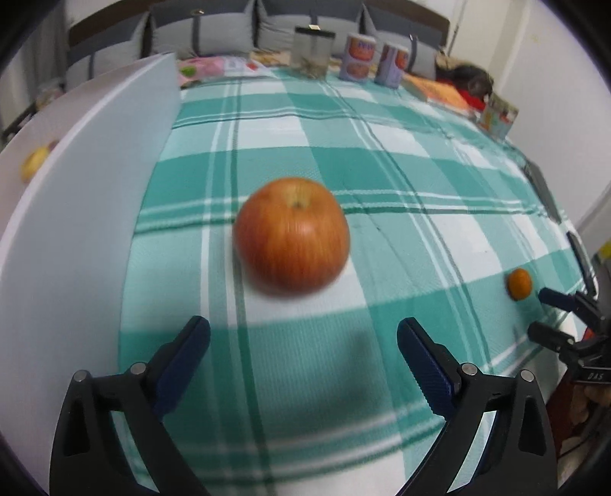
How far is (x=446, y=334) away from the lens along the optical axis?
0.140 metres

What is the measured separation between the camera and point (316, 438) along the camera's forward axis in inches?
3.95

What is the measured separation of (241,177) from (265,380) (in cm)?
16.5

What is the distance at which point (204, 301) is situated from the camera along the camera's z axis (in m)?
0.137

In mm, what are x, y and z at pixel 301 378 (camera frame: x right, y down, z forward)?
(-1, 71, 119)

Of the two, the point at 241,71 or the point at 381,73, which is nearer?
the point at 241,71

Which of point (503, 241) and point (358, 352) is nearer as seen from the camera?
point (358, 352)

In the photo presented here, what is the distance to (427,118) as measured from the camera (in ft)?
1.197

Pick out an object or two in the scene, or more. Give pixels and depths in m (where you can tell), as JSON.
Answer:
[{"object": "white board", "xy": [88, 214]}, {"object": "yellowish fruit", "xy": [34, 162]}, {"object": "red apple", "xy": [292, 233], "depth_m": 0.107}, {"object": "green checked cloth", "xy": [382, 160], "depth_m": 0.240}, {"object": "orange", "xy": [519, 283]}, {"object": "clear jar", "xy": [314, 52]}]

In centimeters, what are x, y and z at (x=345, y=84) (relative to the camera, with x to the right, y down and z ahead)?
(8.8, -34.9, 39.5)

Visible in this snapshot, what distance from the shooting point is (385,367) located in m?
0.126

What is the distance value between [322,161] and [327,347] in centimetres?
17.4

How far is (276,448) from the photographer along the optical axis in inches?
3.74

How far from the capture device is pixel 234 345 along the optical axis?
125mm

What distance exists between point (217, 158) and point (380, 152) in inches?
7.22

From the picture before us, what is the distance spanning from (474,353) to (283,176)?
220 mm

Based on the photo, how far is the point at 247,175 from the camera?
0.202 metres

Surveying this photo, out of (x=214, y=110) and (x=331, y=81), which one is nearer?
(x=214, y=110)
